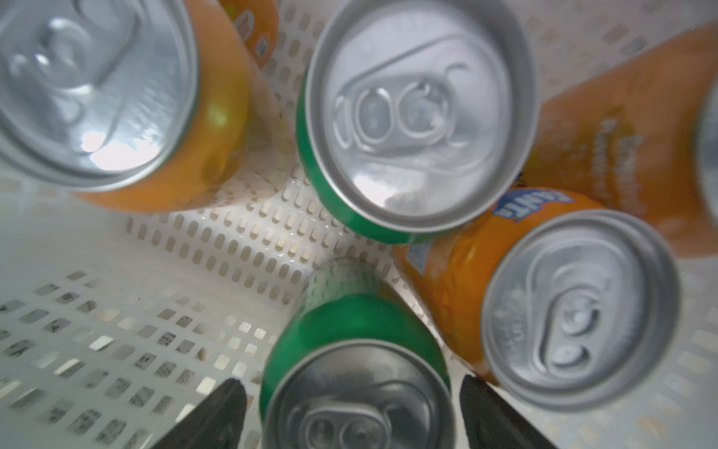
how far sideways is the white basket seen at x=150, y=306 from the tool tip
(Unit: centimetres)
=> Left 12.2 cm.
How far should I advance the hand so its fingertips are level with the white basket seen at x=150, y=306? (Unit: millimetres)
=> Around 52 mm.
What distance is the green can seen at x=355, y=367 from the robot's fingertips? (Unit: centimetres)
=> Around 3.0 cm.
